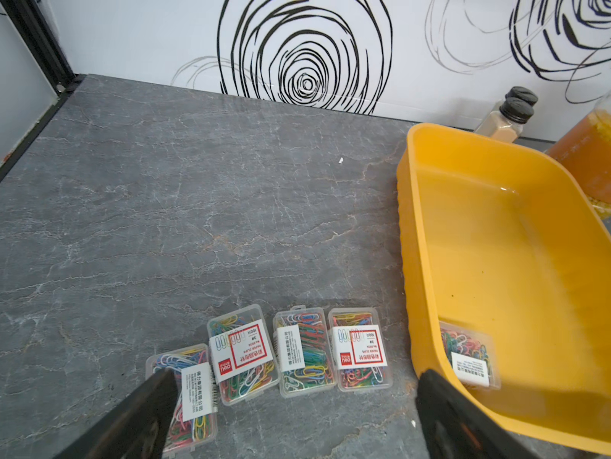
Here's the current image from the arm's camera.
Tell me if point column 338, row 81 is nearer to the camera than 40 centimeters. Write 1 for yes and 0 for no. 0
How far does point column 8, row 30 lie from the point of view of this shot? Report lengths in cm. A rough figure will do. 36
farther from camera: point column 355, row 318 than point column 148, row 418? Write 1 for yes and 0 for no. 1
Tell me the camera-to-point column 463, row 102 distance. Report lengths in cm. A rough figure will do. 54
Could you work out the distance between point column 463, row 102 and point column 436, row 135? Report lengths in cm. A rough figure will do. 22
